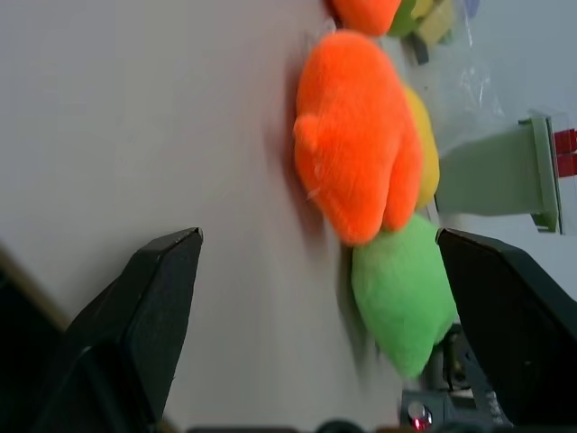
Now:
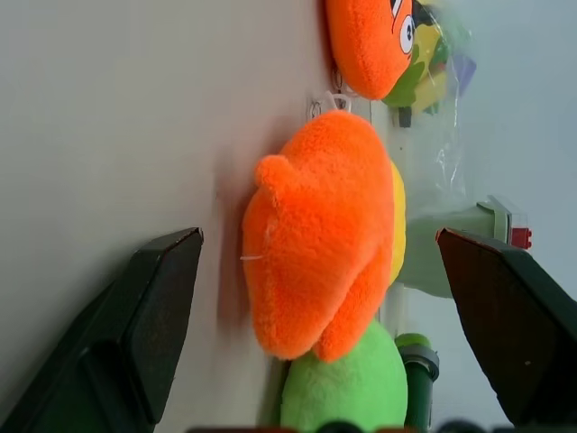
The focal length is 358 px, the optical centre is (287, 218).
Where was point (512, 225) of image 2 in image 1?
[553, 130]
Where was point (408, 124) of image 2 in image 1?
[426, 60]
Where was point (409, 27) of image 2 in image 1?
out of view
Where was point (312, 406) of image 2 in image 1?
[376, 275]
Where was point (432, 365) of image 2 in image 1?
hidden
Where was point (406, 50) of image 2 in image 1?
out of view
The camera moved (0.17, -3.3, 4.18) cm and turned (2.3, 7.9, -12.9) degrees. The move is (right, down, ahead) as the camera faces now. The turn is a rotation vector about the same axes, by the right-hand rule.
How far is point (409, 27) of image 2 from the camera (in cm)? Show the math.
Match in image 1: out of view, so can't triangulate
Depth by eye: about 21.0 cm
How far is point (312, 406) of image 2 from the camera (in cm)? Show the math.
Match in image 1: (376, 275)
Lens distortion: small
Corrected for the turn = (376, 275) rotated by (-2.3, -7.9, 12.9) degrees = (310, 301)
Parallax in y = 301 - 406 = -105 px
Pixels from centre = 301 - 218 = 83 px
Depth = (focal length * move down - pixels from centre * move ahead) / parallax = (358 * (-3.3) - 83 * 4.18) / (-105) = (-1181.4 - 346.94) / (-105) = -1528.34 / (-105) = 14.6 cm
